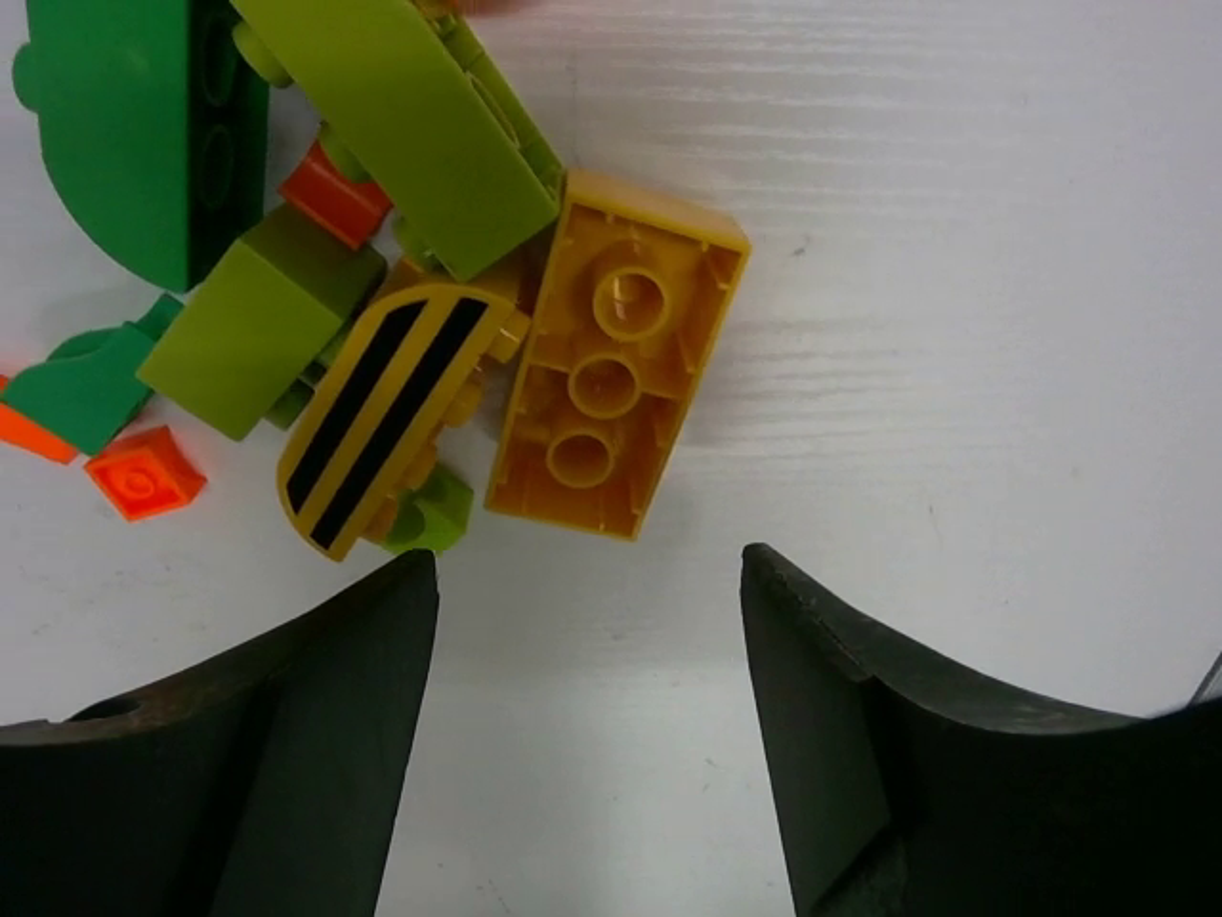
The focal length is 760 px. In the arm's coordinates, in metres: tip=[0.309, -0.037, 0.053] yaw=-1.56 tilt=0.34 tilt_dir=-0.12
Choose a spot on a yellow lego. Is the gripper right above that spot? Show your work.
Yellow lego: at (646, 266)
Spot straight below the gripper: (588, 547)
Error right in the picture ≈ 0.012 m
Error up in the picture ≈ 0.057 m
Picture right, in the arm's axes = (cos(yaw), sin(yaw)) = (cos(-1.56), sin(-1.56)) = (0.011, -1.000)
Picture up, in the arm's axes = (-sin(yaw), cos(yaw)) = (1.000, 0.011)
Move = error right × picture right + error up × picture up = 0.012 × (0.011, -1.000) + 0.057 × (1.000, 0.011) = (0.057, -0.011) m
Target = tip + move = (0.309, -0.037) + (0.057, -0.011) = (0.366, -0.048) m
Length of the move = √(0.057² + (-0.011)²) = 0.058 m
Lined up (within 0.02 m)? 0.058 ≥ 0.02, so no
